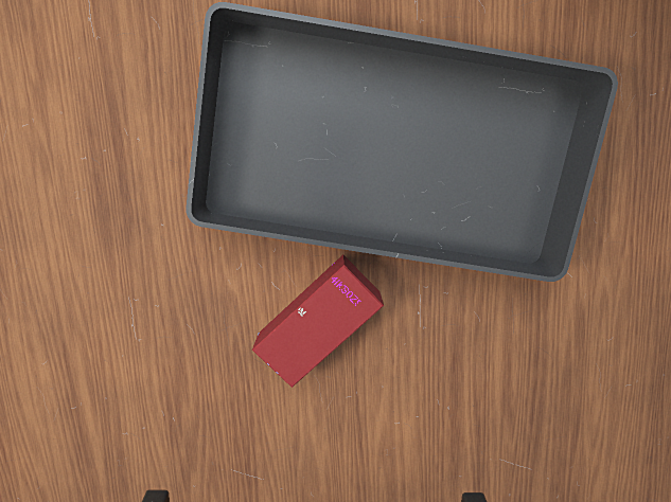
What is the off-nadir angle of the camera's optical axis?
about 13°

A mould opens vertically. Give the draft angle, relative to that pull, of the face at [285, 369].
about 90°

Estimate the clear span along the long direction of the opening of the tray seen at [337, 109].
about 19.7 centimetres

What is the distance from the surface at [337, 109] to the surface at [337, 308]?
about 11.0 centimetres

